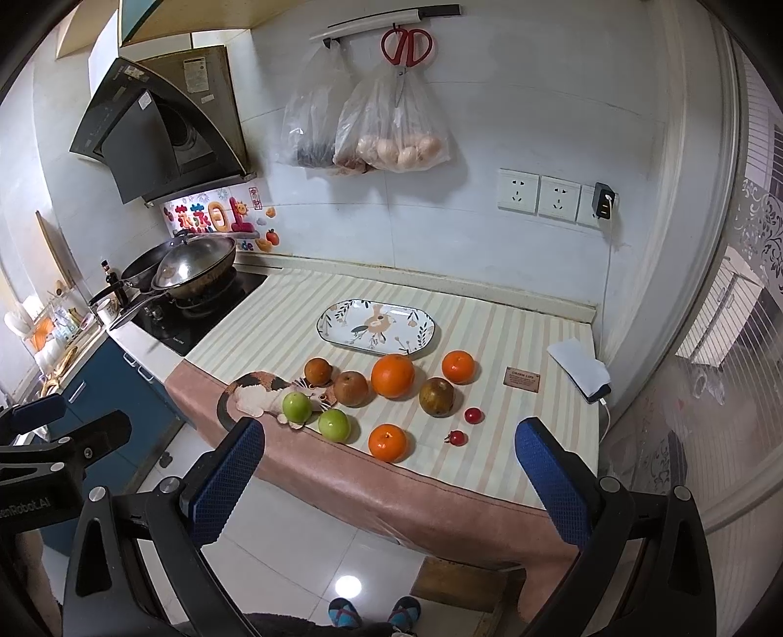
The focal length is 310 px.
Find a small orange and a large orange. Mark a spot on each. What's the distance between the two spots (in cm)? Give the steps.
Small orange: at (458, 366), depth ~ 57.3 cm
Large orange: at (392, 372), depth ~ 57.1 cm
Difference in the image plane ~ 12.6 cm
Depth difference = 57.3 - 57.1 = 0.2 cm
Distance = sqrt(difference in the image plane**2 + depth difference**2) = sqrt(12.6**2 + 0.2**2) = 12.6 cm
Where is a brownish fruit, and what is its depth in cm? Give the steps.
Position in the image: (436, 394)
Opposite edges: (436, 377), (436, 416)
Size in the image = 416 - 377 = 39 px
Actual size ~ 7.2 cm
Distance = focal length * actual size / size in the image = 310 * 7.2 / 39 = 57.2 cm
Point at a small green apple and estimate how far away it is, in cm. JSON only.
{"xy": [333, 423], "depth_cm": 52.1}
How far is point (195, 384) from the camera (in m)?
0.663
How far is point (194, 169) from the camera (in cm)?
76.5
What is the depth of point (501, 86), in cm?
38.5
